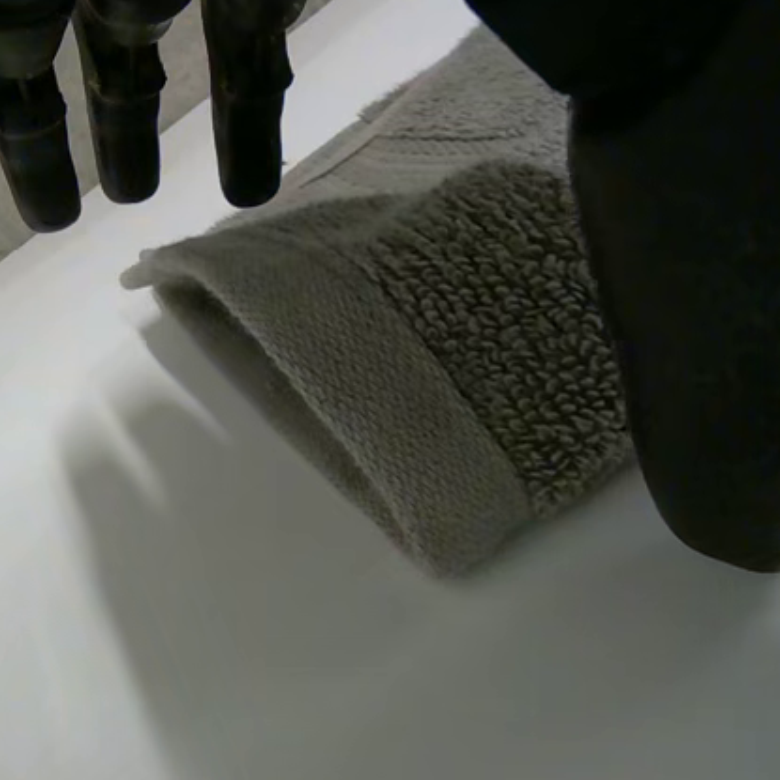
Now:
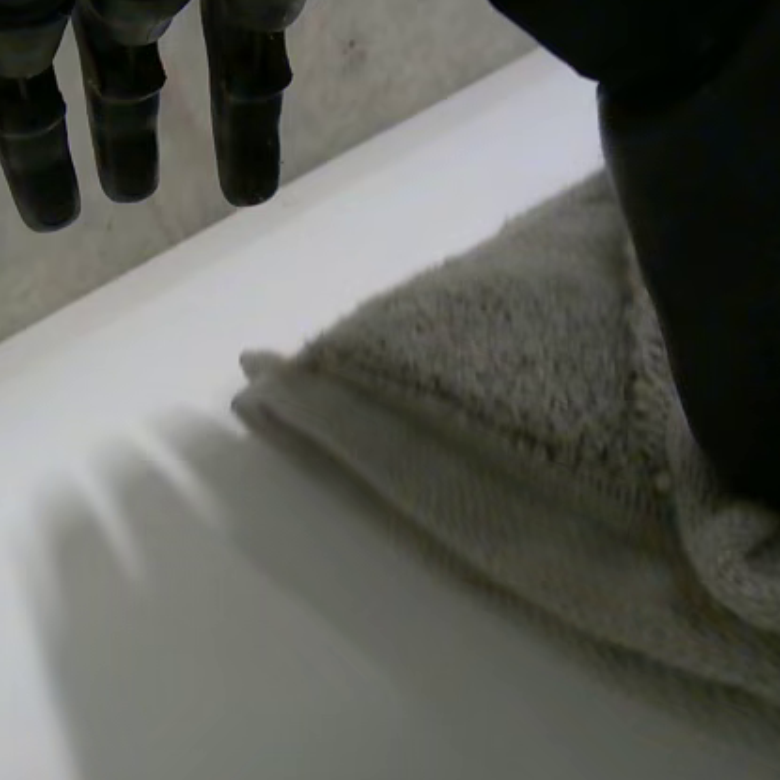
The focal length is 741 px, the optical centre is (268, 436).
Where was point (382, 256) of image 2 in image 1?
out of view
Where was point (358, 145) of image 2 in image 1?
out of view
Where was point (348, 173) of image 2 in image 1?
out of view
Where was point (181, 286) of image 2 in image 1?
[361, 27]
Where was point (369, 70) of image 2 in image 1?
out of view
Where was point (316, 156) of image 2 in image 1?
out of view
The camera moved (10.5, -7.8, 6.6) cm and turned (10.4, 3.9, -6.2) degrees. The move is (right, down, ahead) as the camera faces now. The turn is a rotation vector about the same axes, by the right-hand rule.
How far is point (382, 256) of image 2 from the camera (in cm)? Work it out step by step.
Match in image 1: out of view, so can't triangulate
Estimated depth ≈ 33.7 cm
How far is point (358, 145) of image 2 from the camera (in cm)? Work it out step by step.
Match in image 1: out of view, so can't triangulate
Estimated depth ≈ 64.9 cm
